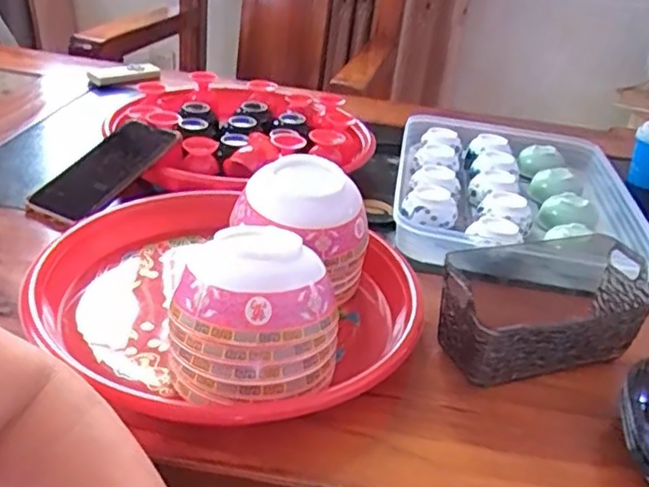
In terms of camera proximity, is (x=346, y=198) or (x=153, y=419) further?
(x=346, y=198)

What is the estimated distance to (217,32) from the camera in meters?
2.042

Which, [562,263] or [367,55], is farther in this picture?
[367,55]

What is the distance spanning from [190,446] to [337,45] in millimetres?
1924

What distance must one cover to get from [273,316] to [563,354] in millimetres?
222

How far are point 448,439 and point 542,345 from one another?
3.81 inches

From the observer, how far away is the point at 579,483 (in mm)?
396

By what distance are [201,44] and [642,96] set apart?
1.549m

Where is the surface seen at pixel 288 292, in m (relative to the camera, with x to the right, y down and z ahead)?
(-0.022, 0.030, 0.397)

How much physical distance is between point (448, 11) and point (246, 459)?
197.5 centimetres

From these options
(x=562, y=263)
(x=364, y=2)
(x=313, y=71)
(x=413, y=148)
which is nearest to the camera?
(x=562, y=263)

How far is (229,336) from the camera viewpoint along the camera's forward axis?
38.5 cm

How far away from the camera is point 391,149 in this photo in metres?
0.914

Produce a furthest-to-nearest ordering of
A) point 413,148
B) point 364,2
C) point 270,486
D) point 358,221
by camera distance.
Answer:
point 364,2
point 413,148
point 358,221
point 270,486

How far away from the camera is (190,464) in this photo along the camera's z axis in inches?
15.19

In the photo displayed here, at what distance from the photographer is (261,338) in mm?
384

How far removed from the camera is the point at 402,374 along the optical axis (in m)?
0.473

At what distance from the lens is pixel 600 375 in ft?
1.612

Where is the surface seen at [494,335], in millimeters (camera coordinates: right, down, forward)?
(114, 62, 429)

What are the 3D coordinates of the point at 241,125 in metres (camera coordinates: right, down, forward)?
(-0.101, -0.143, 0.776)

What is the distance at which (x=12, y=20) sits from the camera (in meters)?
2.089

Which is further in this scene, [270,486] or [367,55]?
[367,55]
